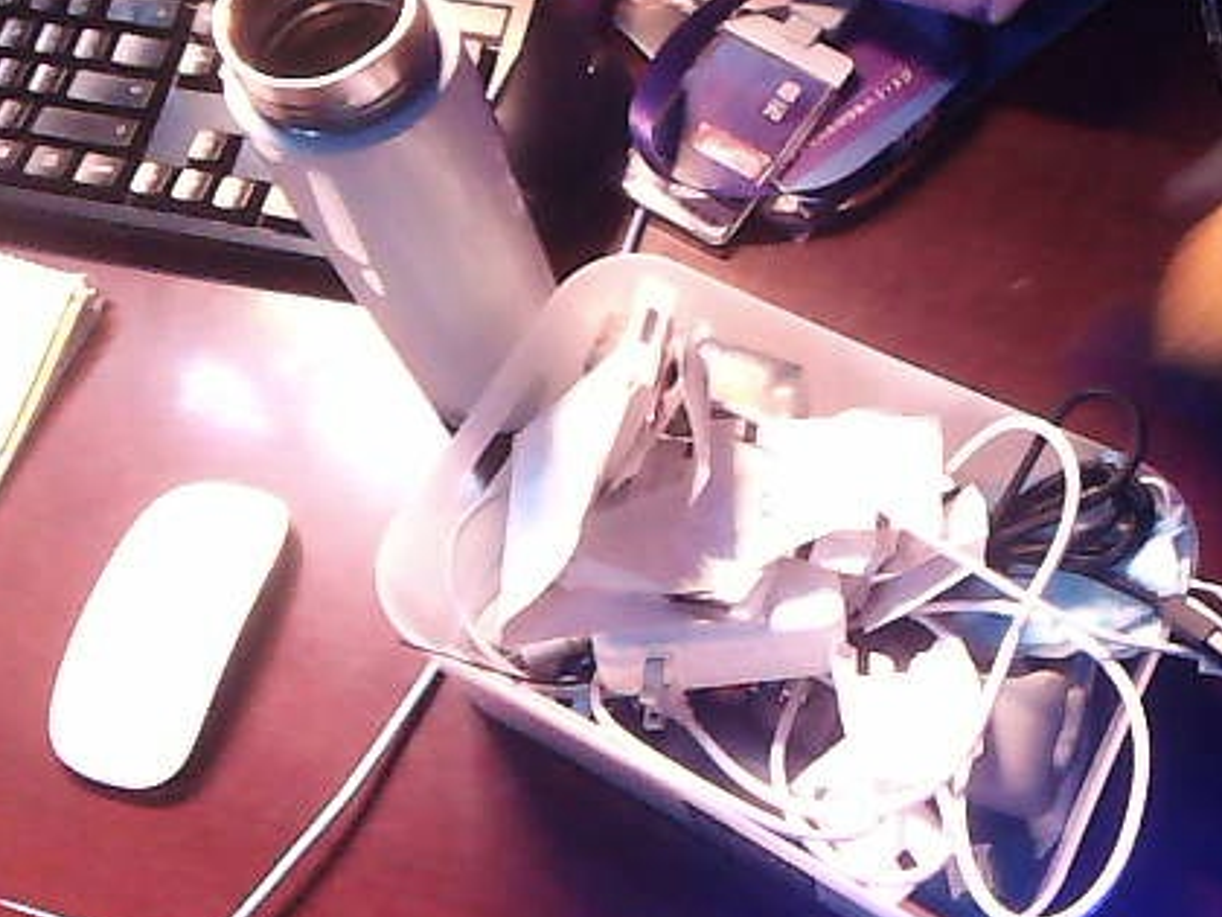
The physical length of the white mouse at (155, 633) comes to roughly 4.5 in.
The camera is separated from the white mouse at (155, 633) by 19.0 in.
